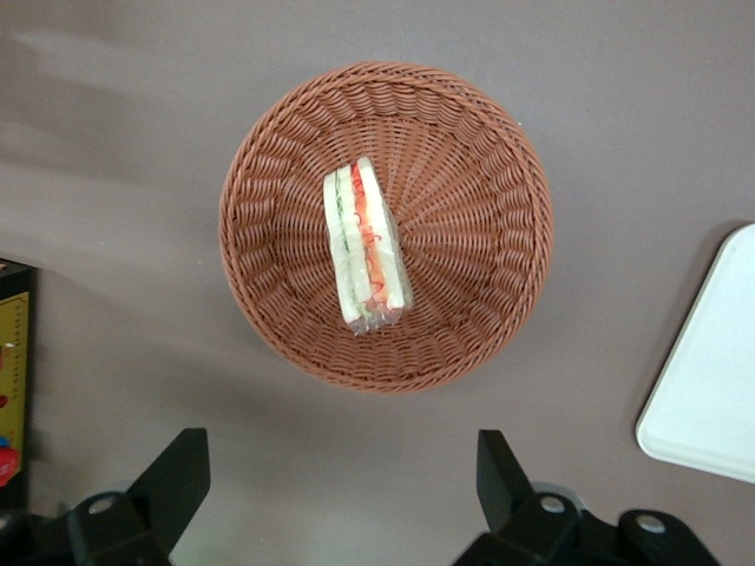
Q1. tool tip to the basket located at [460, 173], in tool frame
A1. right 8.7 cm, up 11.4 cm, forward 28.0 cm

